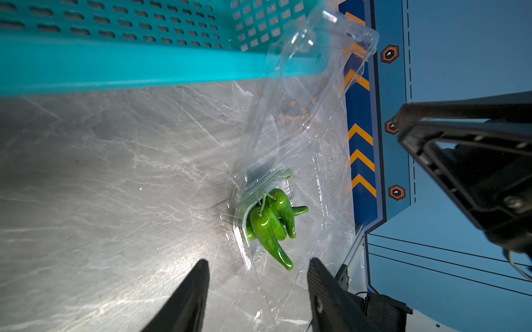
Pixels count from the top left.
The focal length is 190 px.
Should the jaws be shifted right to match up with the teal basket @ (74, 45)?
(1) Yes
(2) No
2
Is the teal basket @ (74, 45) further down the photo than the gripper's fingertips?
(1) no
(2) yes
1
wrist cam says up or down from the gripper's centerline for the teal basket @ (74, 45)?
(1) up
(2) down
1
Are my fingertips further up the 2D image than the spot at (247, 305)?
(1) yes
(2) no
1
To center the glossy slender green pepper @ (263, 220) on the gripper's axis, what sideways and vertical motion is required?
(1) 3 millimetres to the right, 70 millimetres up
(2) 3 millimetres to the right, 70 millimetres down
2
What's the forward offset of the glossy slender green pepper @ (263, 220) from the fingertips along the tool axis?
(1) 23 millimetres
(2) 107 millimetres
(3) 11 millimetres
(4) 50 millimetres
2
